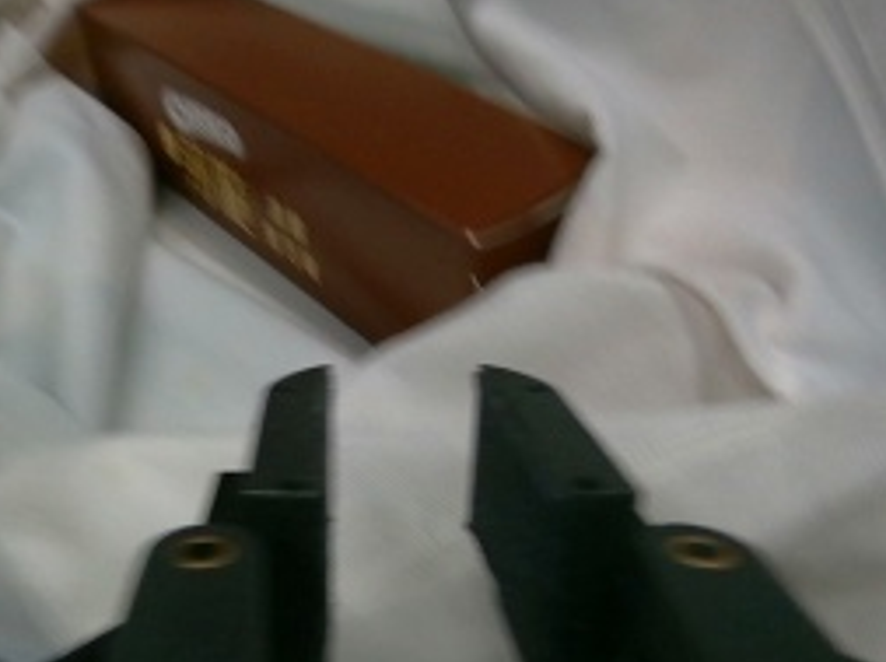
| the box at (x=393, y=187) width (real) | 0.07 m. |
